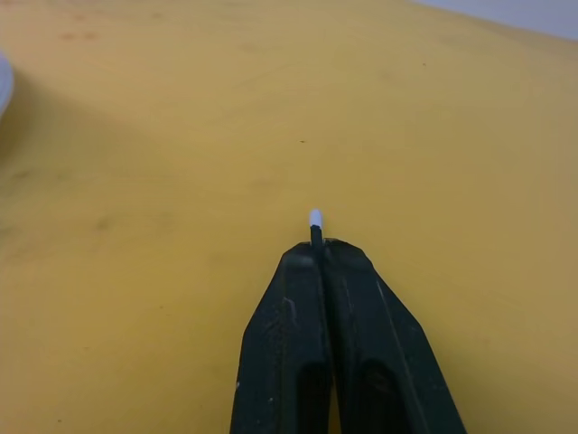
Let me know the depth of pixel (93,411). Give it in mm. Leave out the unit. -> 74
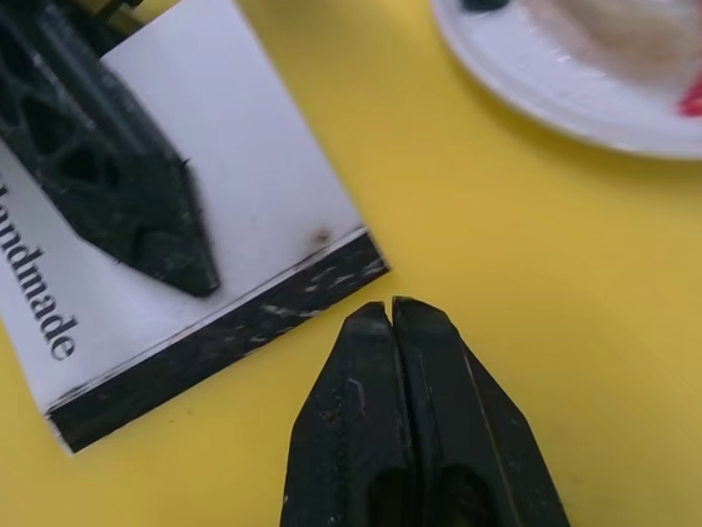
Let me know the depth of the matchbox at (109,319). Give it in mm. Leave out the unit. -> 109
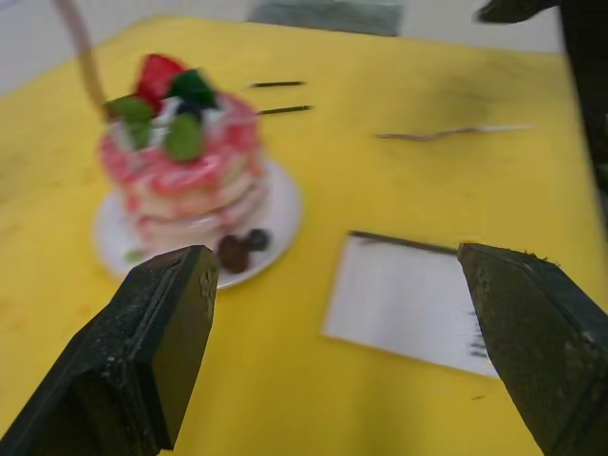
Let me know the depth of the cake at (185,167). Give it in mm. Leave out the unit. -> 168
